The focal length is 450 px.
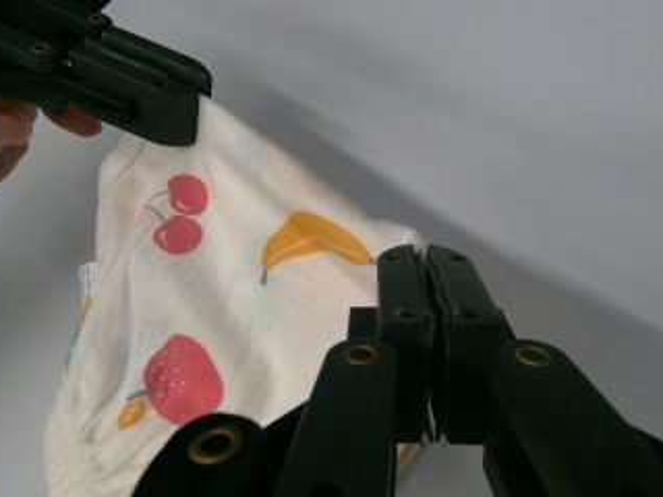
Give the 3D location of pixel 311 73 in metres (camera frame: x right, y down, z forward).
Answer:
(-0.010, -0.097, 0.251)

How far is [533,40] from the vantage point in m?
0.190

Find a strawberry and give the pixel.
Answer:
(183, 377)

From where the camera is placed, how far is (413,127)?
199 millimetres

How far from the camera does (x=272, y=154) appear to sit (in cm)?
15.0

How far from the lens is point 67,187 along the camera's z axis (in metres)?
0.311

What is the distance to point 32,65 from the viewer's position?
0.154 metres

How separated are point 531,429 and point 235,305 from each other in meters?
0.104

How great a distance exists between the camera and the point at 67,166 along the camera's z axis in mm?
326

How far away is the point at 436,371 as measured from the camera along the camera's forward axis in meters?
0.076

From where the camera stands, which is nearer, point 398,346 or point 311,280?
point 398,346

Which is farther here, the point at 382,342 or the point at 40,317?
the point at 40,317

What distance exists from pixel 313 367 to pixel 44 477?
0.156 meters

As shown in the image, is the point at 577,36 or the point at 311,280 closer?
the point at 311,280

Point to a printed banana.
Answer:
(309,243)

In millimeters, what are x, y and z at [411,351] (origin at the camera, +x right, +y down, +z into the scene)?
(13, 17, 73)

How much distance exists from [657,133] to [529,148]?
0.043 m

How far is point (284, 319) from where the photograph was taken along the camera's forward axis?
12.5 centimetres

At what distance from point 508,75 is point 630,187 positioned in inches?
2.95
